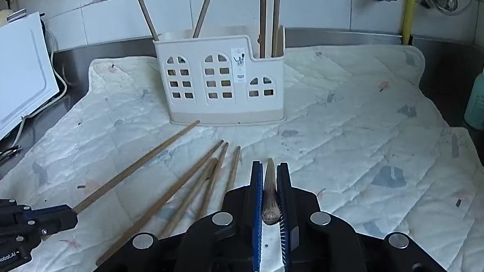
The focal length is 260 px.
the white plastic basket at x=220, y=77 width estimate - 19 centimetres
